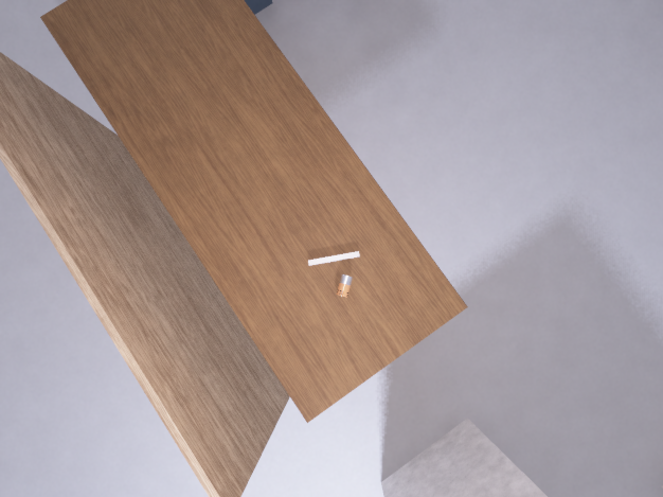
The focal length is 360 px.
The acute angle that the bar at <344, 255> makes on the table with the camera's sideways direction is 10°.
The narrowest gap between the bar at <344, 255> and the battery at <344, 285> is 4 cm.
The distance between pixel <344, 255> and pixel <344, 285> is 9 cm.
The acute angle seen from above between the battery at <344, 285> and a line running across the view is 74°.
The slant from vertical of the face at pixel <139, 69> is 90°.
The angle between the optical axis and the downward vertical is 7°.
